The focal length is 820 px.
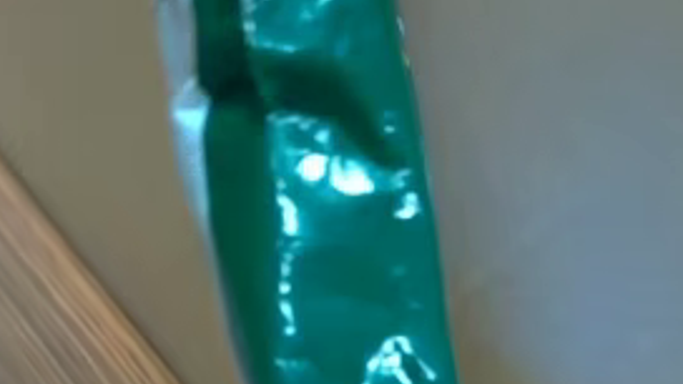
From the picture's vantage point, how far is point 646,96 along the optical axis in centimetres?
18.7

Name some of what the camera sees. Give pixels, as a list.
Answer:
- green packet [312,197]

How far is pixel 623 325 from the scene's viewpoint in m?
0.209

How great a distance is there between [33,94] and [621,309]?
224mm

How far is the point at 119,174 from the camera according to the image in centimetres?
30.1

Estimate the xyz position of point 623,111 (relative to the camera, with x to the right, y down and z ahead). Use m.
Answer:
(0.068, -0.019, 0.191)

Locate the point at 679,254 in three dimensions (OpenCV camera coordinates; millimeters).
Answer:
(83, 16, 194)

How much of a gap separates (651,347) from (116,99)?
0.192 metres

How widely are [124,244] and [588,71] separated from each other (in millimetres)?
189

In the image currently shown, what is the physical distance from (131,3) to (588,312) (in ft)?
0.568

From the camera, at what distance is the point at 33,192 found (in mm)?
326

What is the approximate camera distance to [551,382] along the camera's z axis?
227 millimetres

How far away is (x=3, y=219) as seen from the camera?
1.024ft

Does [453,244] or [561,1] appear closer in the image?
[561,1]

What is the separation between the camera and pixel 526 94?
20.4cm

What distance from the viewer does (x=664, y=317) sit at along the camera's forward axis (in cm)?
20.2

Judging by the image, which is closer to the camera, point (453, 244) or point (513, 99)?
point (513, 99)
